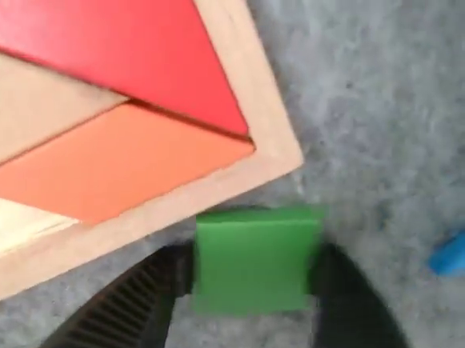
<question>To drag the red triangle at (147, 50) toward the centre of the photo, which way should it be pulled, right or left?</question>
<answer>right</answer>
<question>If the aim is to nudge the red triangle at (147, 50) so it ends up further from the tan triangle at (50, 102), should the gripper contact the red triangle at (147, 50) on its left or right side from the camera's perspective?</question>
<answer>left</answer>
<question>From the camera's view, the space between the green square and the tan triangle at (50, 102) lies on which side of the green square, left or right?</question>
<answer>left</answer>
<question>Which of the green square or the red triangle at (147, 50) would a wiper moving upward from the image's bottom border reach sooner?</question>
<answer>the green square</answer>
